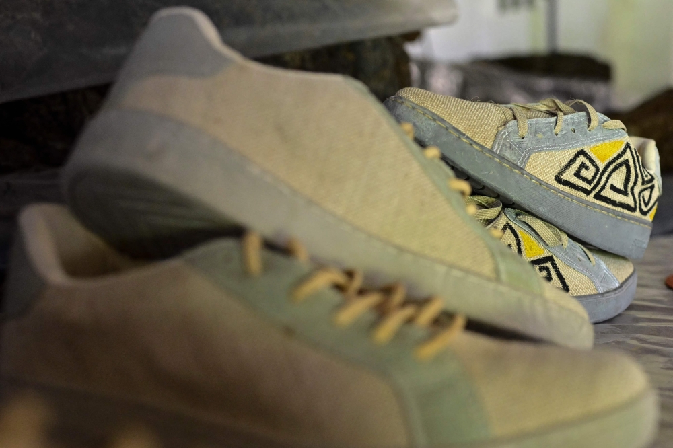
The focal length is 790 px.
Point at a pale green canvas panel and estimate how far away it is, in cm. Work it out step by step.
Position in the image: (392, 361)
Endpoints: (203, 245), (488, 431)
Size in the image = sqrt((488 - 203)**2 + (431 - 245)**2) = 340 px
Actual size ~ 16.9 cm
Depth = focal length * actual size / size in the image = 790 * 16.9 / 340 = 39.3 cm
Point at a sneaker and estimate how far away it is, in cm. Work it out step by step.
Position in the image: (292, 177)
Endpoints: (106, 101), (591, 327)
Size in the image = sqrt((591 - 106)**2 + (327 - 101)**2) = 535 px
Actual size ~ 29.5 cm
Depth = focal length * actual size / size in the image = 790 * 29.5 / 535 = 43.6 cm
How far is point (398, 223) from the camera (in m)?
0.442
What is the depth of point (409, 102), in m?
0.568
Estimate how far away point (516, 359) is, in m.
0.402
